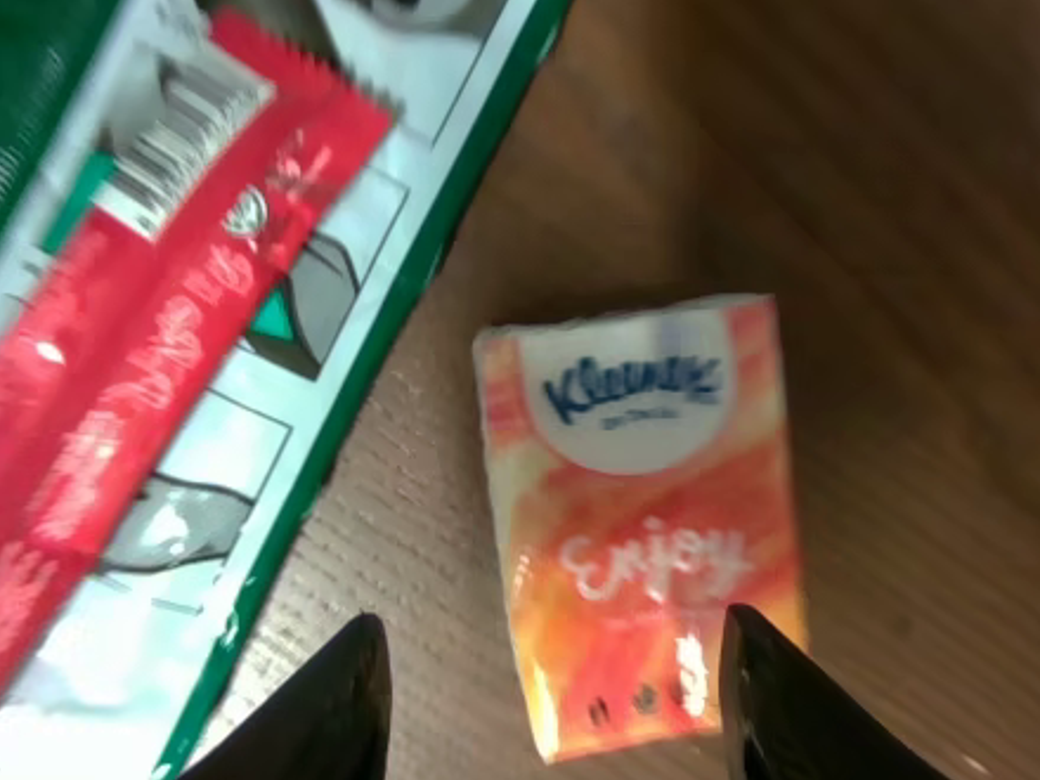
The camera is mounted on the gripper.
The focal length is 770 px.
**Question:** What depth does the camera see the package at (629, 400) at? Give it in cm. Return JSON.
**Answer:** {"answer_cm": 13}

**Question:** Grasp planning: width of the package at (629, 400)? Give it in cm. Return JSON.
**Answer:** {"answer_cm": 5}

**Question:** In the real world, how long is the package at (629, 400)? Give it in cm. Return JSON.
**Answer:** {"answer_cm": 7}

